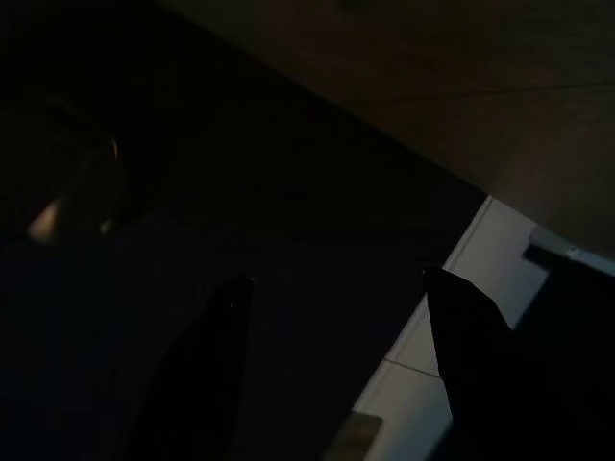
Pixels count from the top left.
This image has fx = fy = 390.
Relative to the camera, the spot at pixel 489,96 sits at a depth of 0.23 m.
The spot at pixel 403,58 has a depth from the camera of 0.23 m.
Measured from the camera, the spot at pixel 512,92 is 0.21 m away.
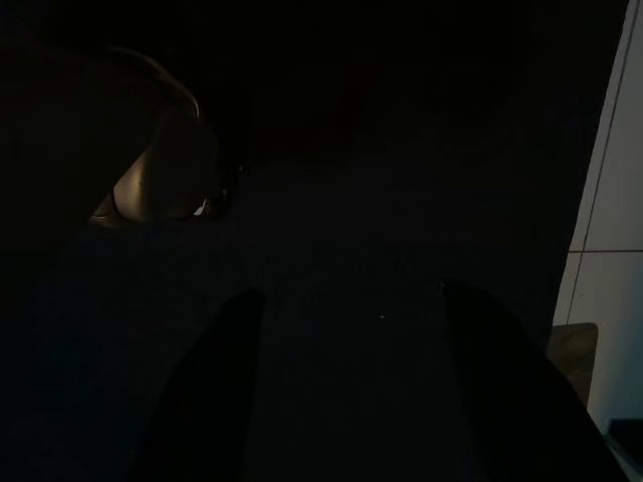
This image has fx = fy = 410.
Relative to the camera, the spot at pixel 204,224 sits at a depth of 0.57 m.
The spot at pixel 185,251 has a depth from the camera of 0.58 m.
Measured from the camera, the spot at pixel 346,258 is 0.58 m away.
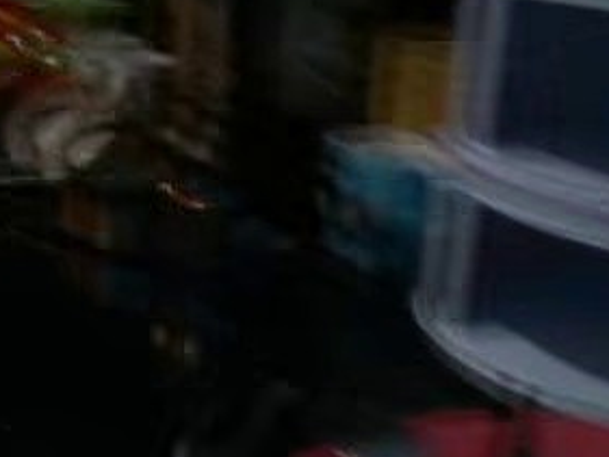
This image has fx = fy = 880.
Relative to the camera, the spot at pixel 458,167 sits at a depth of 0.46 m.
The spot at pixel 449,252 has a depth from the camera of 0.48 m.
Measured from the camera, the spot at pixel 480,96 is 0.47 m away.
